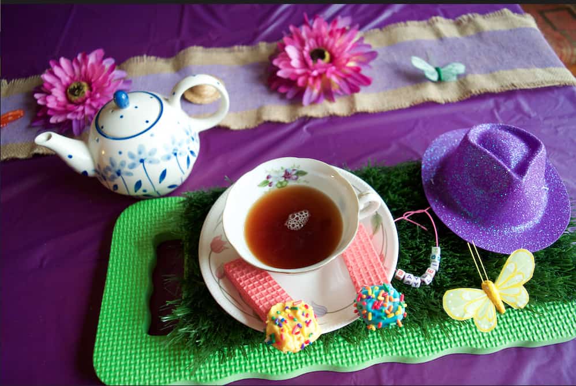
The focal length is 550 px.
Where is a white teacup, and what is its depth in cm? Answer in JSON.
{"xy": [292, 177], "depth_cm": 42.6}
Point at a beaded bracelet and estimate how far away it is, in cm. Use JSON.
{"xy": [433, 256], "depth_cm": 42.7}
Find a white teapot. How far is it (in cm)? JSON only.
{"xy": [139, 140], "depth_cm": 43.9}
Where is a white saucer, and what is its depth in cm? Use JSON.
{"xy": [302, 285], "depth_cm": 40.5}
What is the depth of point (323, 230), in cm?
41.4
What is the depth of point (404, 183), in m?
0.476
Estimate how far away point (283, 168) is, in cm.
42.1
